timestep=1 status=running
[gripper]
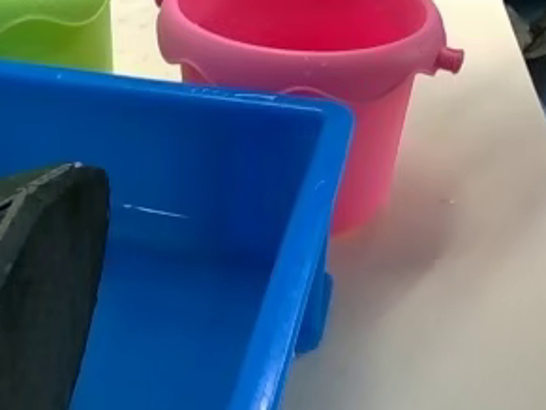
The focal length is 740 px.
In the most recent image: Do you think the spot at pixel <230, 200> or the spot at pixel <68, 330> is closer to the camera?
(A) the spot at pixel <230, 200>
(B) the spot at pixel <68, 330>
B

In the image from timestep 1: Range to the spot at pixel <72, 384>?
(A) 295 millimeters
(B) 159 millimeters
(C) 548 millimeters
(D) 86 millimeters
D

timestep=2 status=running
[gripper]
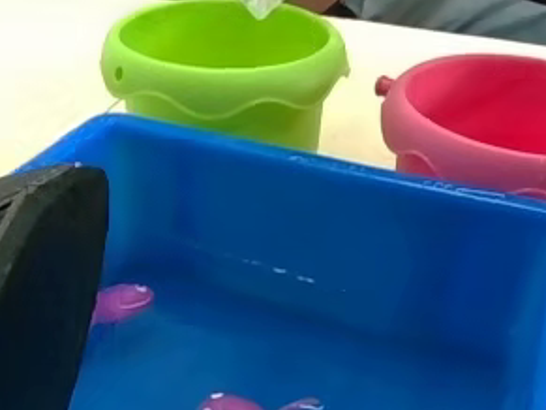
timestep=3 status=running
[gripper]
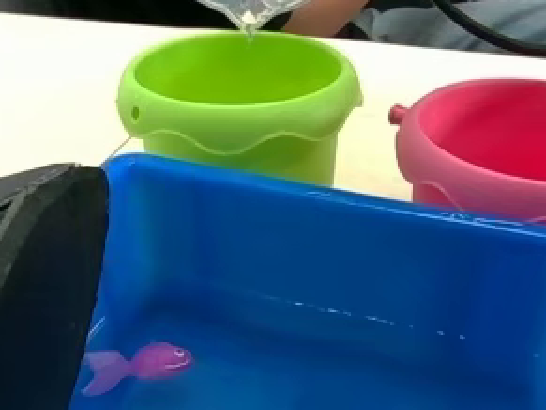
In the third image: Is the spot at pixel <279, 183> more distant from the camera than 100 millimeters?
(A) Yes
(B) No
A

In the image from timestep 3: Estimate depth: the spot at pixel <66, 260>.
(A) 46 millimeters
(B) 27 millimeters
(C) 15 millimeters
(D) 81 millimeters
D

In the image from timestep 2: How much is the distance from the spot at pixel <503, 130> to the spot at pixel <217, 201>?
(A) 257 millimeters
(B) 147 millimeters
B

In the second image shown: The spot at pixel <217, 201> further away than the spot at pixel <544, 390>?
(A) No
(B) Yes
B

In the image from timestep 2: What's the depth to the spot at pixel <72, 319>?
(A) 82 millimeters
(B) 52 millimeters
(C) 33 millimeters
A

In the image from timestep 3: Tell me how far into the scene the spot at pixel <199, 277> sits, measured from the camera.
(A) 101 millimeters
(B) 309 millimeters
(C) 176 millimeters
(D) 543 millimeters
B

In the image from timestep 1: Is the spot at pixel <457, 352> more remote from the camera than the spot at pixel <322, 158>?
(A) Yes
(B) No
A

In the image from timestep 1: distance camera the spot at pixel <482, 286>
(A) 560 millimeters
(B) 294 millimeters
B

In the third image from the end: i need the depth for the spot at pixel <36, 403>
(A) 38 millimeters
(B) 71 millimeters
B

